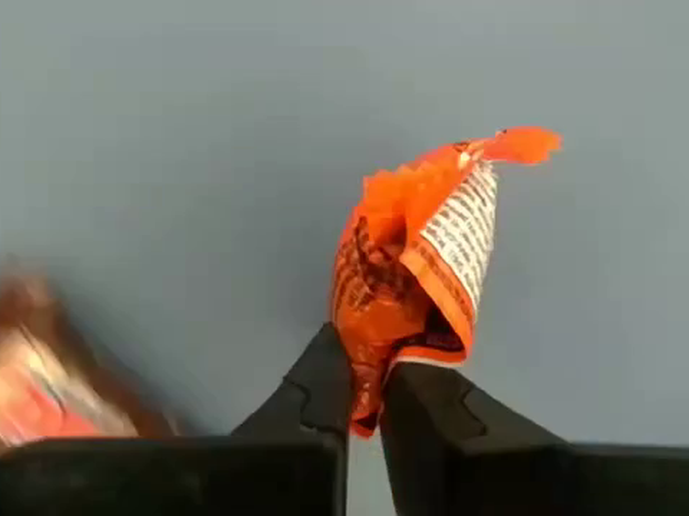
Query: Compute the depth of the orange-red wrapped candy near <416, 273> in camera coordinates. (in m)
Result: About 0.077 metres from the camera.
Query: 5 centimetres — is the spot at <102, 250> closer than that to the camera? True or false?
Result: false
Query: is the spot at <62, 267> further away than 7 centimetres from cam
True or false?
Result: true
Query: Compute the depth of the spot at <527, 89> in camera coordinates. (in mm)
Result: I'd say 114 millimetres.
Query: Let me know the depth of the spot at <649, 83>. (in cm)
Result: I'd say 11.6 centimetres.
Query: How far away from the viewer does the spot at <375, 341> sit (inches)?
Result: It's about 3.3 inches away.
